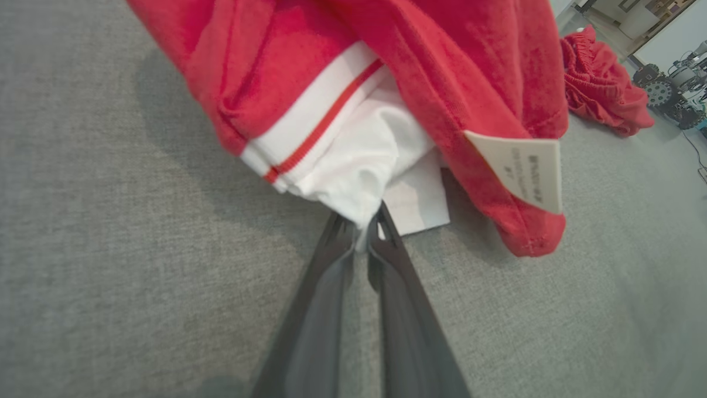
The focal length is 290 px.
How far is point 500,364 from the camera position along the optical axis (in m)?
0.12

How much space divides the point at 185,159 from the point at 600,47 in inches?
18.10

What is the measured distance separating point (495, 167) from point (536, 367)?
3.97 inches

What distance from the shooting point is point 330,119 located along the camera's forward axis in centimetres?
8.7

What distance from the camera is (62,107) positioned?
0.09m

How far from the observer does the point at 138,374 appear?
0.07 meters

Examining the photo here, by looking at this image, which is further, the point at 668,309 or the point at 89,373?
the point at 668,309

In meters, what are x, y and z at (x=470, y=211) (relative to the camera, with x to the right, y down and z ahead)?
(0.061, 0.006, 0.150)

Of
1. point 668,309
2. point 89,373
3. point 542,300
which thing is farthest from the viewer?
point 668,309

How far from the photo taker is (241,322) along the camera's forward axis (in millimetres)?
88

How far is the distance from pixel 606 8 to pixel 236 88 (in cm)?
510.3

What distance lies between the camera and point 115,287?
3.11 inches

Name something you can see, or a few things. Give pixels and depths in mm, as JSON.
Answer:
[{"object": "care label", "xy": [522, 170], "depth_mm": 88}, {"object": "garment", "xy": [387, 58], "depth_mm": 90}, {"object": "wrists", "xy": [604, 88], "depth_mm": 271}]

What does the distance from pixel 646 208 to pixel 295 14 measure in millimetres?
350

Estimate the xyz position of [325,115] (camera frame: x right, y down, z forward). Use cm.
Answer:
(-0.8, -2.5, 8.6)

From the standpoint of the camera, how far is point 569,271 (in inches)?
6.54

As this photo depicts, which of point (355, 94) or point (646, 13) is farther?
point (646, 13)

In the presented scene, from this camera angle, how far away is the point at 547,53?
125 millimetres
